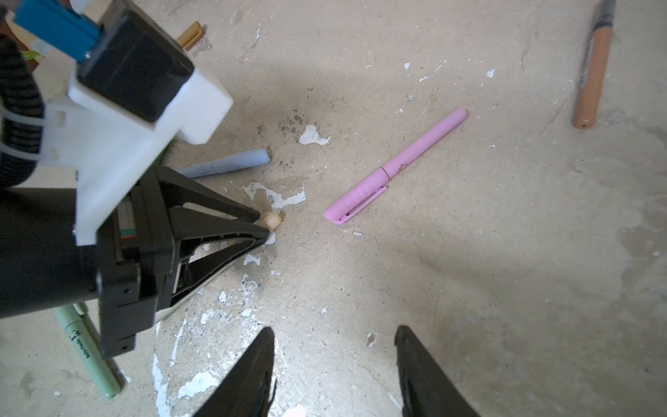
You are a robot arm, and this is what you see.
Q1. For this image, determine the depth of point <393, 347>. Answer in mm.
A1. approx. 158 millimeters

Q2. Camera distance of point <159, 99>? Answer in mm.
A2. approx. 92 millimeters

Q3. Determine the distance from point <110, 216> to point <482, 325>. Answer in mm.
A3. approx. 217 millimeters

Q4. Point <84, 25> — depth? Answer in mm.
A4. approx. 77 millimeters

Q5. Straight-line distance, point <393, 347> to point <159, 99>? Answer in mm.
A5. approx. 181 millimeters

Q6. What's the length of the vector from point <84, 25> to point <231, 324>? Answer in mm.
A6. approx. 183 millimeters

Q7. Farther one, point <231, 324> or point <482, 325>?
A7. point <231, 324>

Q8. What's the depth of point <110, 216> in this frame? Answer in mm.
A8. approx. 114 millimeters

